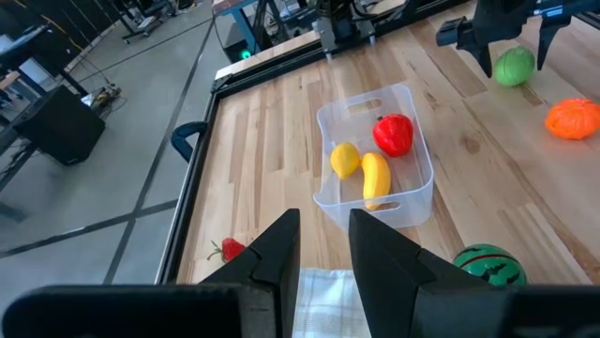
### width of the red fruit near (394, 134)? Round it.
0.06 m

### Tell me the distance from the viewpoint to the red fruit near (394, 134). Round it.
0.44 m

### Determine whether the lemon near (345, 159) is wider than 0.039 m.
yes

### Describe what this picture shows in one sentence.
A black gripper is held over a wooden table where a clear plastic bin holds a lemon, a banana and a red item, with other toy-like fruits and vegetables and a pale cloth lying around it.

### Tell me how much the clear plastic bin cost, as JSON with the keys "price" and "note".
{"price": null, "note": "The price of the bin can't be told from the photo."}

